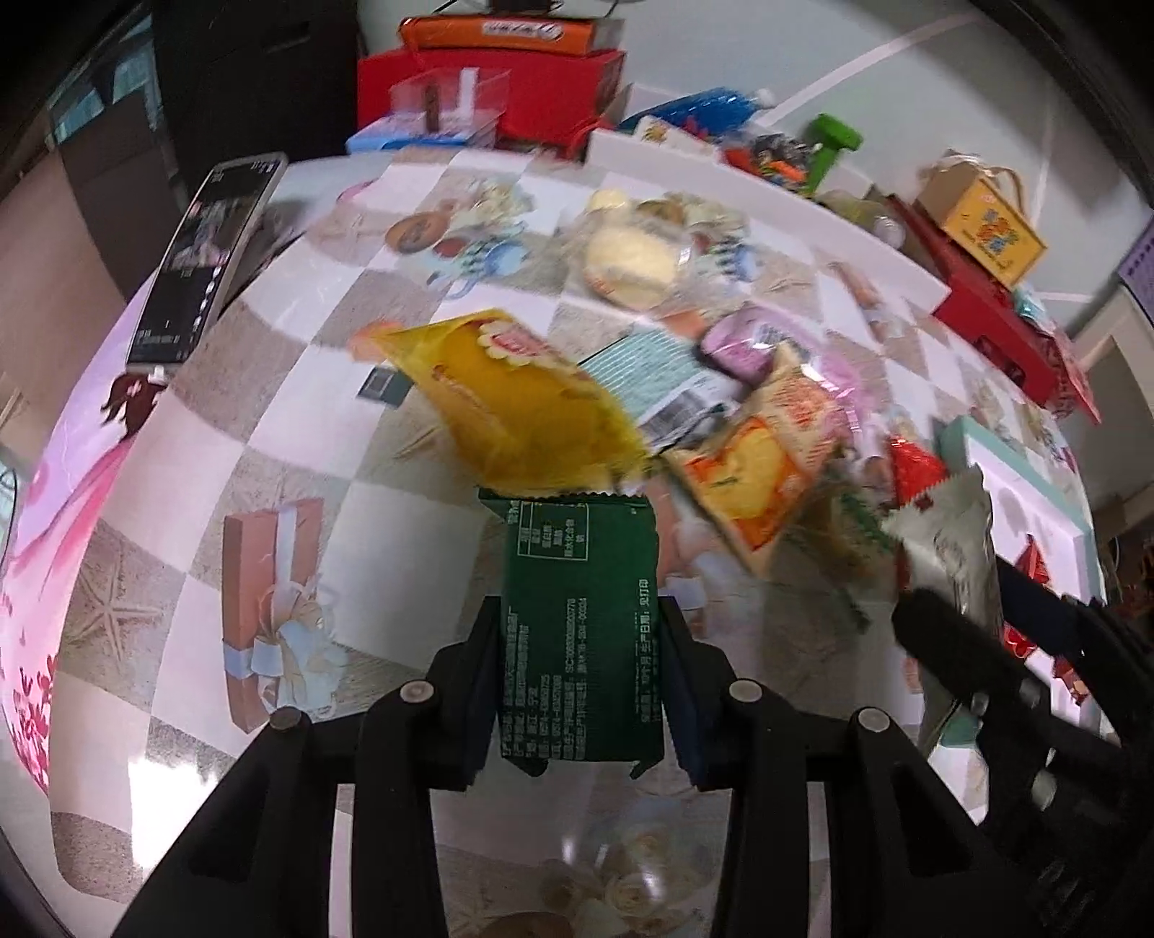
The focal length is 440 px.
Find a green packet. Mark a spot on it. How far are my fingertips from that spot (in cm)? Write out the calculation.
Where the fingertips would meet: pixel (574, 611), depth: about 13.1 cm
Green packet: pixel (578, 600), depth: about 10.7 cm
Forward = object depth - fingertip depth = 10.7 - 13.1 = -2.4 cm
Right of the fingertips: about 0.1 cm
Down from the fingertips: about -0.9 cm
Straight-line distance = sqrt(forward^2 + right^2 + down^2) = sqrt((-2.4)^2 + 0.1^2 + (-0.9)^2) = 2.6 cm
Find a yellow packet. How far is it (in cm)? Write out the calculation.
Position in the image: (526, 418)
Edge pixels: (456, 444), (552, 349)
Span in pixels = sqrt((552 - 456)^2 + (444 - 349)^2) = 135 px
Real span: about 4.7 cm
Depth = focal length * real span / span in pixels = 440 * 4.7 / 135 = 15.3 cm
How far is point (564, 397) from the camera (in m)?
0.14
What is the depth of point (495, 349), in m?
0.15
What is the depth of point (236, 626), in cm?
13.7
